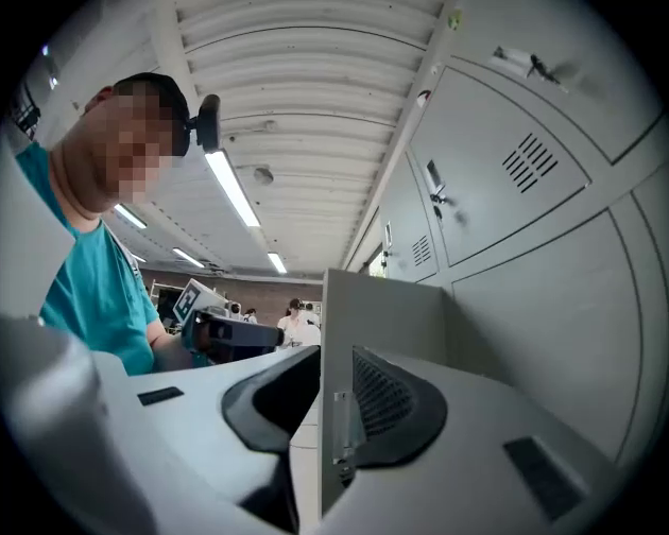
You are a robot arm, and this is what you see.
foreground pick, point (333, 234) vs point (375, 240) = Point (375, 240).
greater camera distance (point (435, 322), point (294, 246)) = Point (294, 246).
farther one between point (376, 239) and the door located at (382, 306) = Point (376, 239).
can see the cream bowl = 0.
